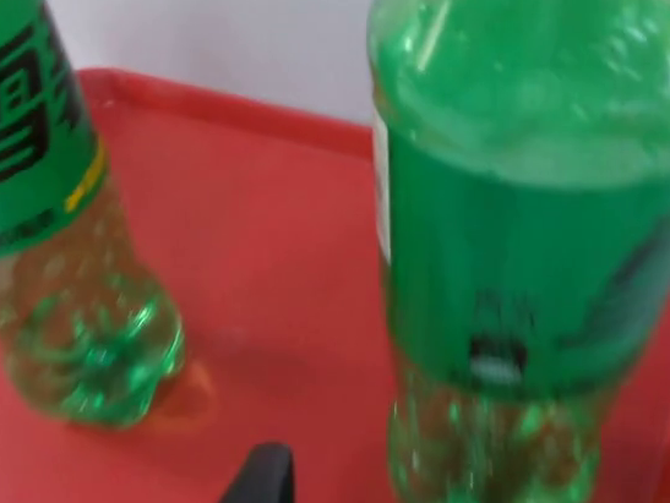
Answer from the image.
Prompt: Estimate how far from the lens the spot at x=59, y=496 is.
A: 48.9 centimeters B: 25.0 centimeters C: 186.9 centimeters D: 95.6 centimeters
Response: B

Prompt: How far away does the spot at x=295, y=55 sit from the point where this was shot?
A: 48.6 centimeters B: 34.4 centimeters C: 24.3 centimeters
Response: B

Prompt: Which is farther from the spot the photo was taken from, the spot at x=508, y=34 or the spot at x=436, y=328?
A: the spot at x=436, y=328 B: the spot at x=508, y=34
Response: A

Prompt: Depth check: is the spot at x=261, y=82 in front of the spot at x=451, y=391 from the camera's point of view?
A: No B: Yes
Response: A

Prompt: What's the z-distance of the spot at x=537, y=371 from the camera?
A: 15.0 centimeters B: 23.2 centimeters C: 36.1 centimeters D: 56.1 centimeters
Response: A

